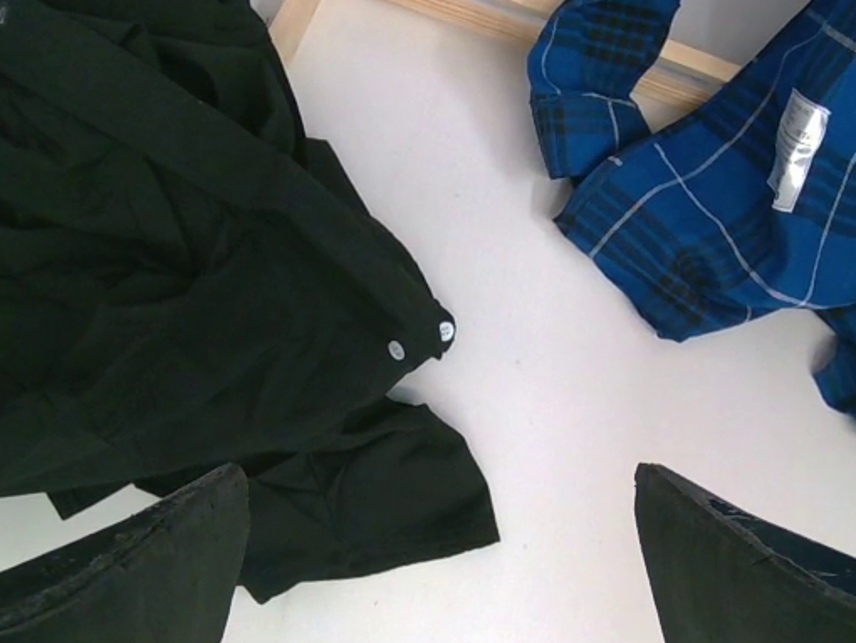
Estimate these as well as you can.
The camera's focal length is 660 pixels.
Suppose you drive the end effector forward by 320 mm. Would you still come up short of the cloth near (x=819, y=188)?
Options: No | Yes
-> No
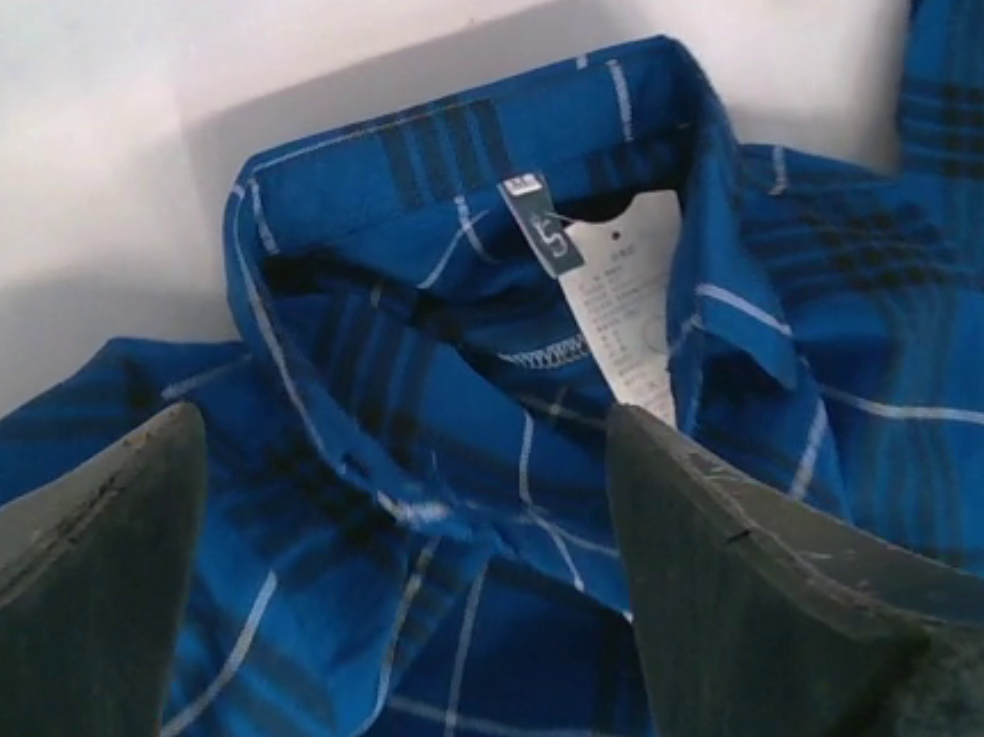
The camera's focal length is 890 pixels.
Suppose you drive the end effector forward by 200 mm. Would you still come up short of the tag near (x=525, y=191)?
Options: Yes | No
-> No
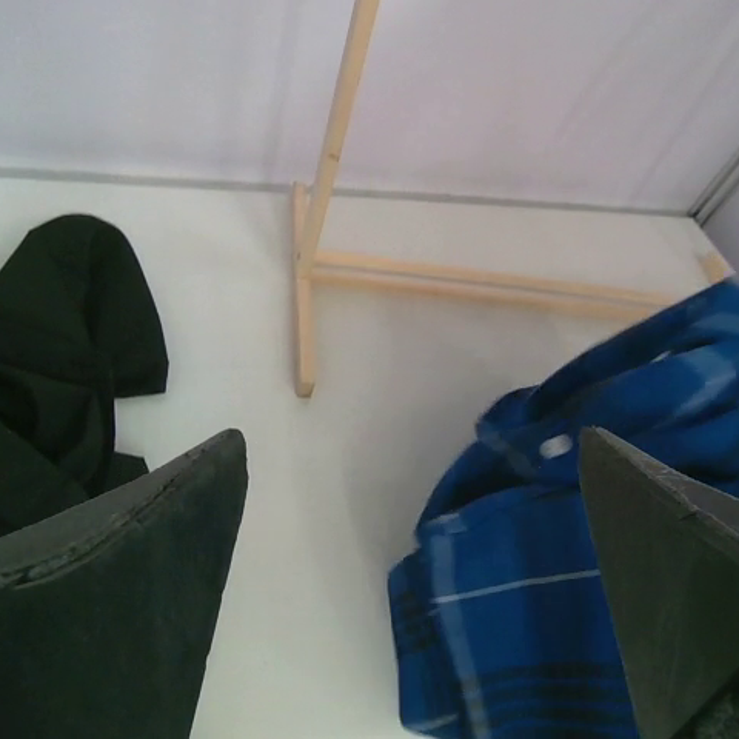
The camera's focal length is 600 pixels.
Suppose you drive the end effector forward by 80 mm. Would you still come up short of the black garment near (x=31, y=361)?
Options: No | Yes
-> Yes
